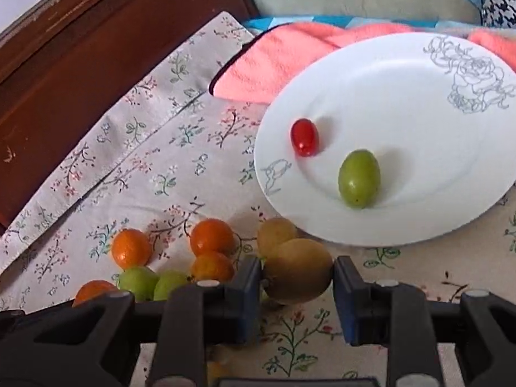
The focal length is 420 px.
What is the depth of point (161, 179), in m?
0.359
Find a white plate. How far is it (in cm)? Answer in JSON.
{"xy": [440, 150], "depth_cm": 26.5}
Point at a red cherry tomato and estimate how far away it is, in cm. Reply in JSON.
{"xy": [303, 137], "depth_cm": 29.6}
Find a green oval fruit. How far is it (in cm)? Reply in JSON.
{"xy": [359, 178], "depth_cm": 24.6}
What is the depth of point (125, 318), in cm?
7.9
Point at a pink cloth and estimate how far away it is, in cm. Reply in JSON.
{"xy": [256, 67], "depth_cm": 38.7}
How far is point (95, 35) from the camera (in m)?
0.400
